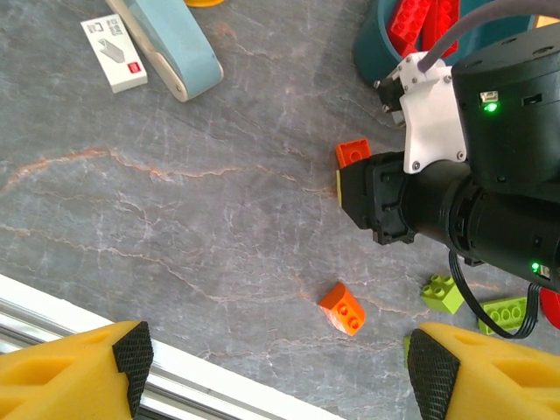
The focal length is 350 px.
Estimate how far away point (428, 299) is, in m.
0.349
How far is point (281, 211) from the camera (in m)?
0.322
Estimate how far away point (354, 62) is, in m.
0.359
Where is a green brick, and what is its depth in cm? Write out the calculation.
Pixel: (442, 295)
Edge pixels: (433, 309), (453, 281)
Size in pixels = √((453 - 433)² + (309 - 281)²) = 34 px
Physical size ≈ 3.5 cm
Depth = focal length × physical size / size in pixels = 350 × 3.5 / 34 = 36.0 cm
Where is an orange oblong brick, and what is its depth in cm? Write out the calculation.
Pixel: (339, 305)
Edge pixels: (329, 293), (358, 329)
Size in pixels = √((358 - 329)² + (329 - 293)²) = 46 px
Physical size ≈ 4.0 cm
Depth = focal length × physical size / size in pixels = 350 × 4.0 / 46 = 30.4 cm
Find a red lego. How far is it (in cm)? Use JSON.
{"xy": [405, 25], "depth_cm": 35.4}
